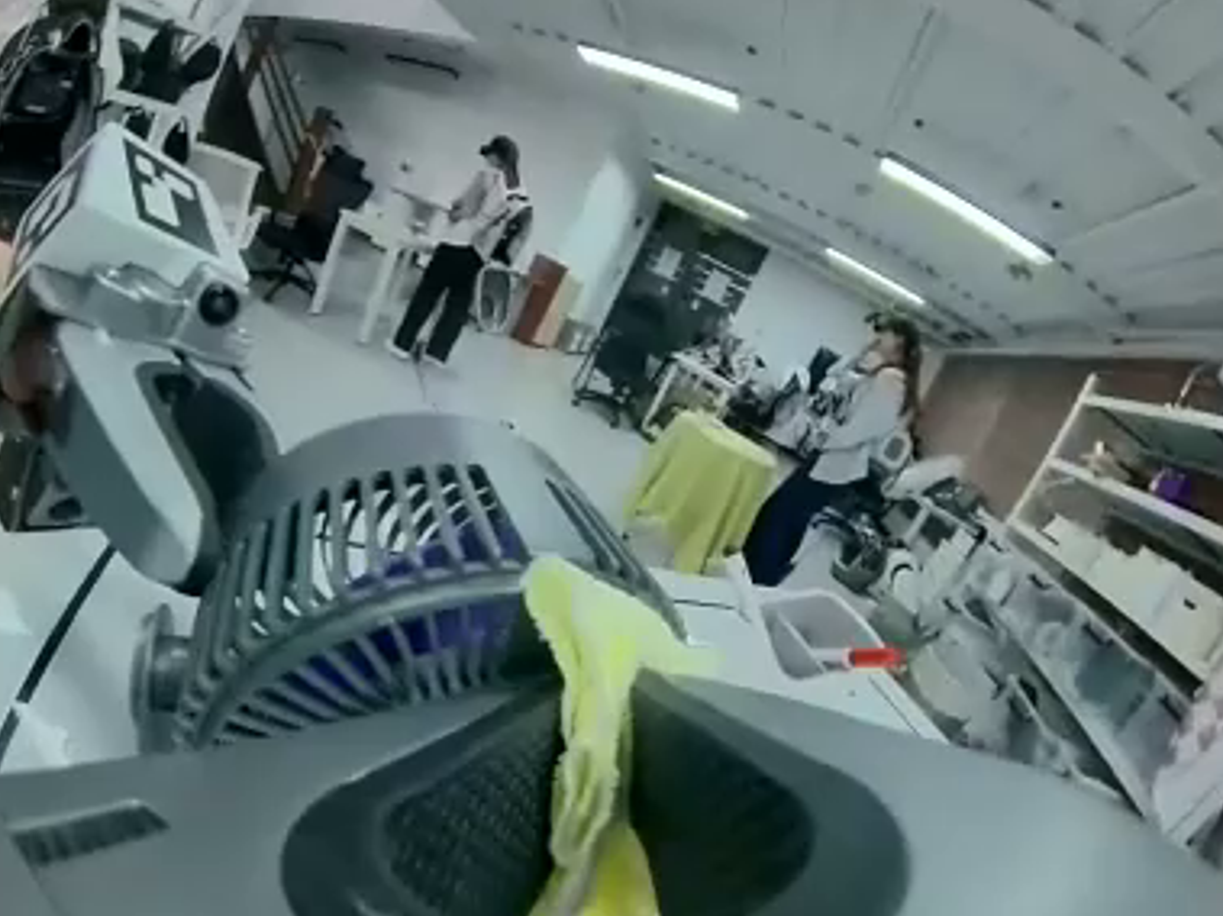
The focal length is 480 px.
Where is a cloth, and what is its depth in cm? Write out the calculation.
Position in the image: (701, 482)
Edges: (642, 463), (747, 525)
Size in pixels = sqrt((747 - 642)**2 + (525 - 463)**2) = 122 px
True size ~ 55.5 cm
Distance from the camera = focal length * true size / size in pixels = 480 * 55.5 / 122 = 218.4 cm
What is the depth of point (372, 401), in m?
2.458
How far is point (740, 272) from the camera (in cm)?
539.7
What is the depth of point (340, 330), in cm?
318.7
